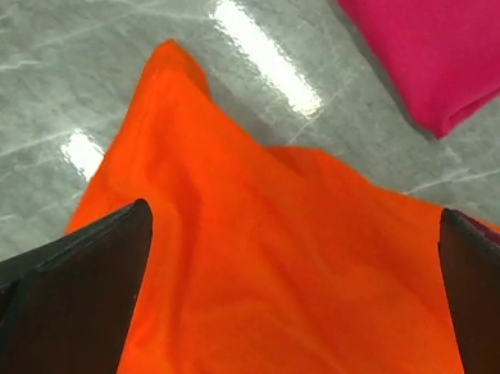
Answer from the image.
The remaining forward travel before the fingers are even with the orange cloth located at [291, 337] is 3.0 cm.
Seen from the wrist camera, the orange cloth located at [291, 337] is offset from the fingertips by 0.8 cm left.
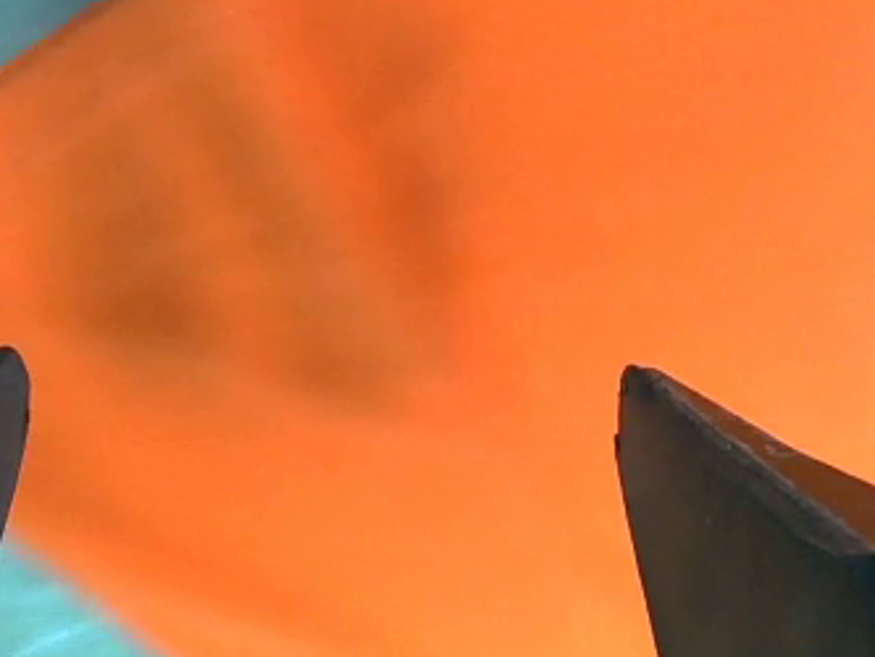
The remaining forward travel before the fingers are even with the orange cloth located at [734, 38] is 10.0 cm.
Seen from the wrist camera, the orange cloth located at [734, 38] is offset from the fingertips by 8.6 cm right.
